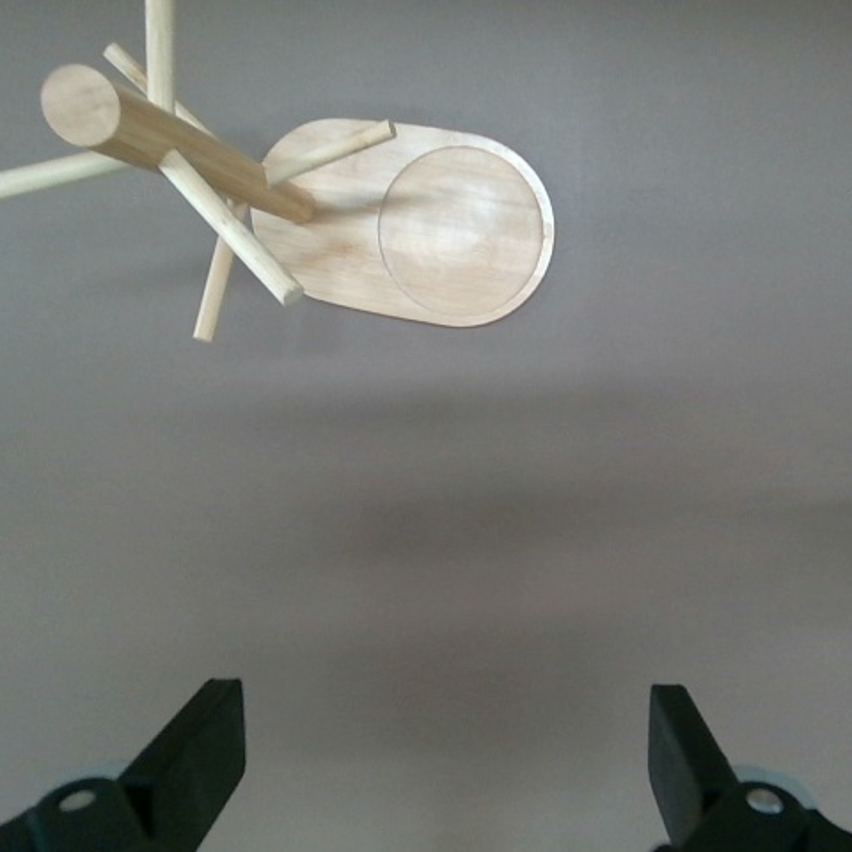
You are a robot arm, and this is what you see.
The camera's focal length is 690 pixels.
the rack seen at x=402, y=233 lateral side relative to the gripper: Left.
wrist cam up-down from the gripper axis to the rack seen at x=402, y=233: Up: 7 in.
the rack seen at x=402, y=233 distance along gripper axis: 13 in.
